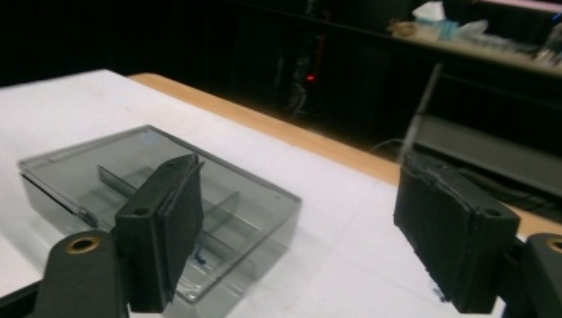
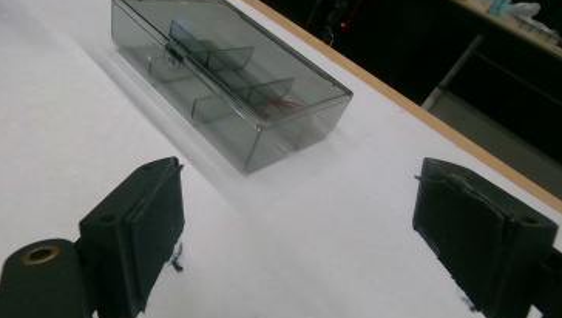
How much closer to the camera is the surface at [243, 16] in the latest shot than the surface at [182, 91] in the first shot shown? 273 mm
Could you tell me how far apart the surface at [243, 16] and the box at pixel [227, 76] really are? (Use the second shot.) 67 mm
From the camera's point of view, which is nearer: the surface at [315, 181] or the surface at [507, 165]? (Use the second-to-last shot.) the surface at [315, 181]
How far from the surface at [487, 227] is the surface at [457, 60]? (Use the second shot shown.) 1668 mm
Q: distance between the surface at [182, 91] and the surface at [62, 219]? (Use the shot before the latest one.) 418 mm
